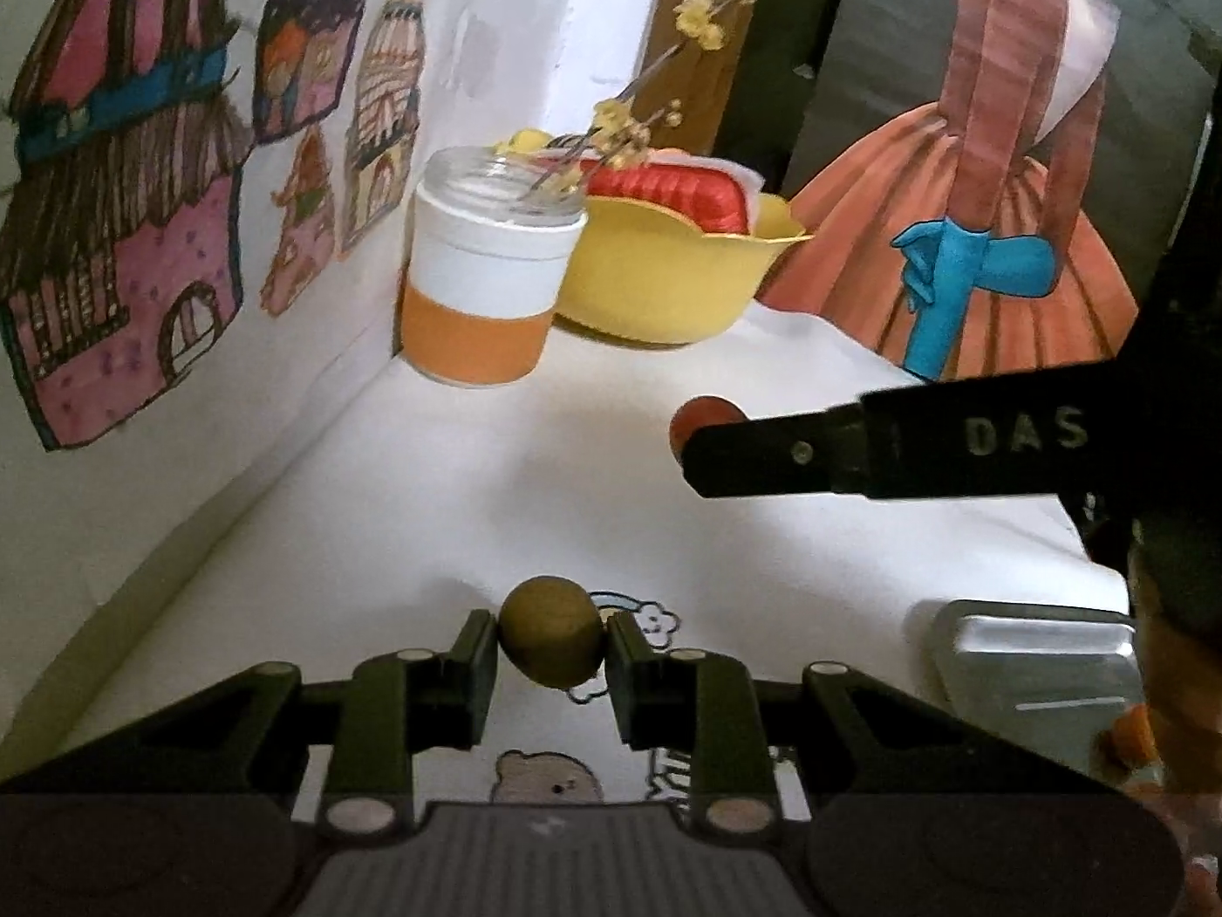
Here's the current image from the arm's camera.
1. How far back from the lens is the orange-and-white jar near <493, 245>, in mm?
277 millimetres
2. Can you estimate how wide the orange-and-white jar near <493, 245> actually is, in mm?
75 millimetres
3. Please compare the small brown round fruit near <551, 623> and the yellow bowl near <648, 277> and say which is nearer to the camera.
The small brown round fruit
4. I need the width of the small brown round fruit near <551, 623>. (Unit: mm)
24 millimetres
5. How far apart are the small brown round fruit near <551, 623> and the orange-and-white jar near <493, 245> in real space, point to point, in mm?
190 millimetres
